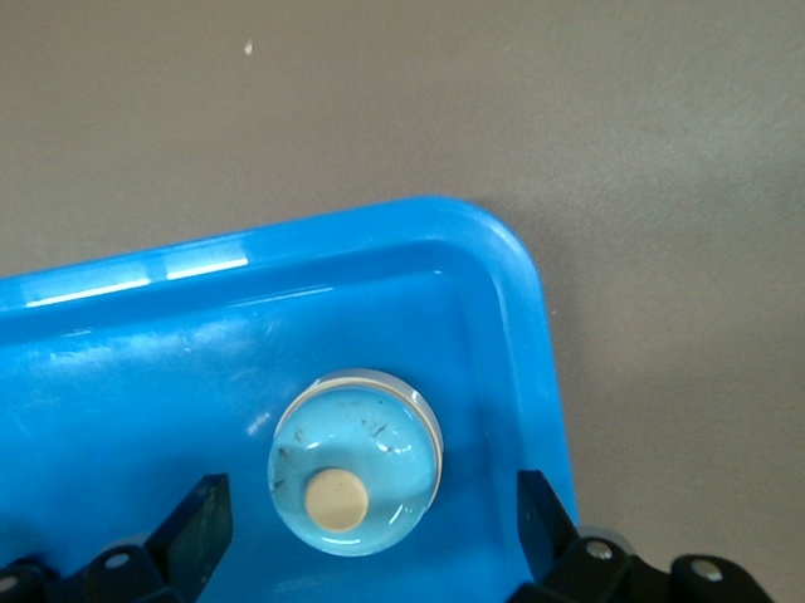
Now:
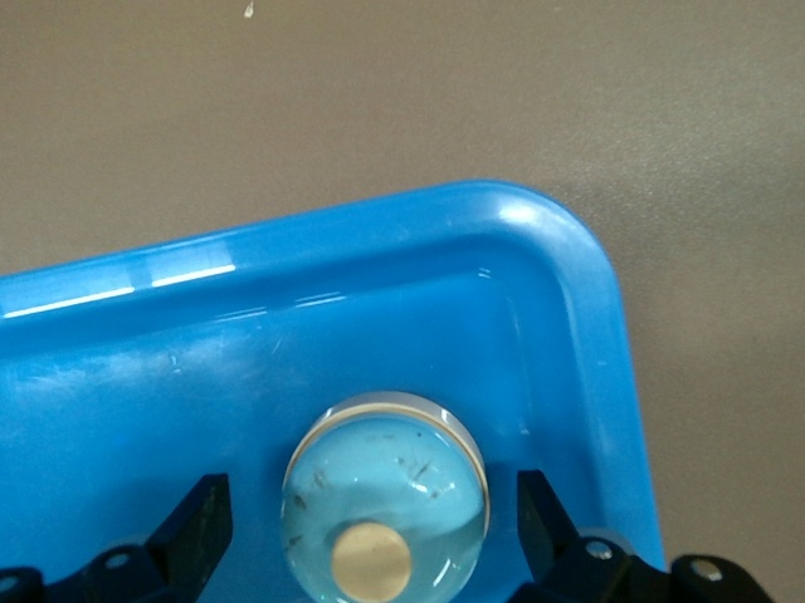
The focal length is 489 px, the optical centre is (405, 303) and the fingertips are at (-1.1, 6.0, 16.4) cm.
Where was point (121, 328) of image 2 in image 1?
[140, 313]
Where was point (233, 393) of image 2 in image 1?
[233, 368]
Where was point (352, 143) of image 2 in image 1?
[334, 160]
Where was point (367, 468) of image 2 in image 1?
[337, 427]
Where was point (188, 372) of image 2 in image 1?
[196, 350]
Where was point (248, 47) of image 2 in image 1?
[248, 79]
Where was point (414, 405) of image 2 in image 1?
[380, 379]
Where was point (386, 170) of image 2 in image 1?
[362, 183]
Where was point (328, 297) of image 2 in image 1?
[315, 288]
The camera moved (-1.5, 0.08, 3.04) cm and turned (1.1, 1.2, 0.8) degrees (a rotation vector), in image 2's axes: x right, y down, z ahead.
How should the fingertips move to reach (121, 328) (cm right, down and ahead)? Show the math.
Same point in image 1: (140, 313)
Lens distortion: small
Corrected for the turn = (140, 313) rotated by (-1.1, -1.2, -0.8) degrees = (127, 326)
Shift in x = 127 - 121 = 6 px, too small to triangulate
Depth by eye ≈ 15.7 cm
Right of the camera = (x - centre x) · depth / focal length = (121 - 405) · 15.7 / 489 = -9.1 cm
Down from the camera = (y - centre y) · depth / focal length = (328 - 303) · 15.7 / 489 = 0.8 cm
From the fingertips = (right, down, depth) - fingertips = (-9.1, 0.8, 15.7) - (-1.1, 6.0, 16.4) = (-8.0, -5.2, -0.7) cm
If I closed now, would that point be between the fingertips? no
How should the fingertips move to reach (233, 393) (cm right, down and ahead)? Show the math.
Same point in image 1: (233, 368)
Lens distortion: small
Corrected for the turn = (233, 368) rotated by (-1.1, -1.2, -0.8) degrees = (222, 381)
Shift in y = 381 - 393 = -12 px
Pixels from centre = 381 - 303 = 78 px
Depth = (focal length · move down - pixels from centre · move ahead) / shift = (489 · 0.08 - 78 · 3.04) / (-12) = (39.12 - 237.12) / (-12) = -198 / (-12) = 16.5 cm
Right of the camera = (x - centre x) · depth / focal length = (233 - 405) · 16.5 / 489 = -5.8 cm
Down from the camera = (y - centre y) · depth / focal length = (393 - 303) · 16.5 / 489 = 3.0 cm
From the fingertips = (right, down, depth) - fingertips = (-5.8, 3.0, 16.5) - (-1.1, 6.0, 16.4) = (-4.7, -3.0, 0.1) cm
If I closed now, would that point be between the fingertips? no
